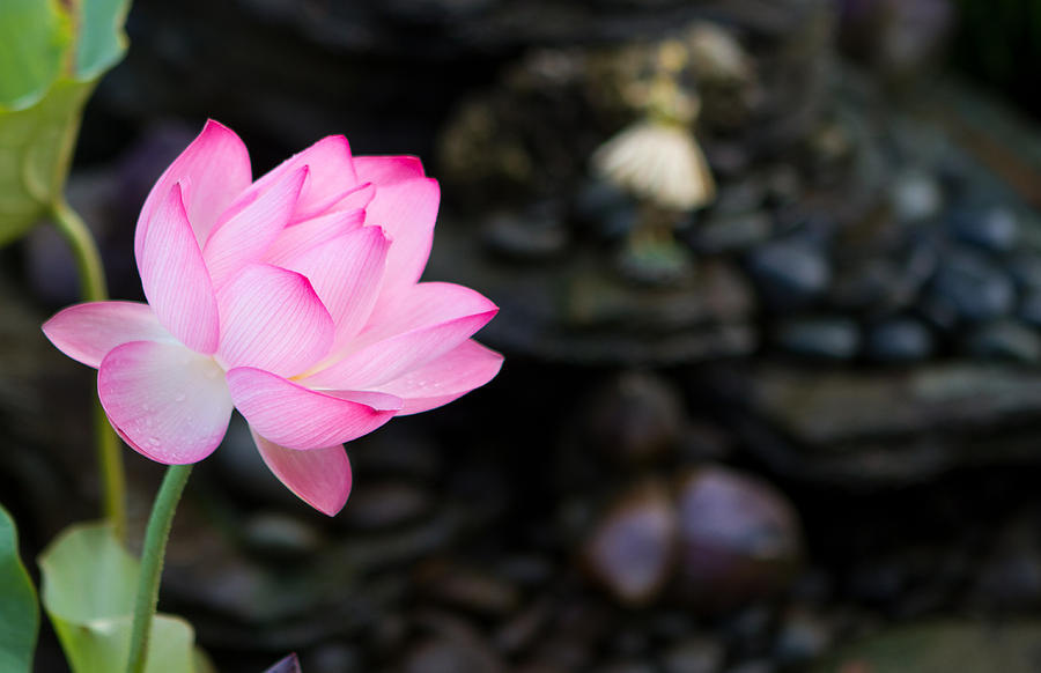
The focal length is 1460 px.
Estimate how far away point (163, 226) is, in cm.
50.4
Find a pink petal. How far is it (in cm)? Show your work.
Pixel: (408, 334)
Opposite edges: (309, 385), (480, 295)
Apparent size = sqrt((480 - 309)^2 + (385 - 295)^2) = 193 px
Physical size: about 7.0 cm
Depth = focal length * physical size / apparent size = 1460 * 7.0 / 193 = 53.0 cm
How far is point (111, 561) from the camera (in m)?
0.717
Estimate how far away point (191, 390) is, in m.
0.519
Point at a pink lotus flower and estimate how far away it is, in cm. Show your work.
Pixel: (282, 312)
Opposite edges: (64, 350), (491, 302)
Apparent size = sqrt((491 - 64)^2 + (350 - 302)^2) = 430 px
Physical size: about 15.4 cm
Depth = focal length * physical size / apparent size = 1460 * 15.4 / 430 = 52.3 cm
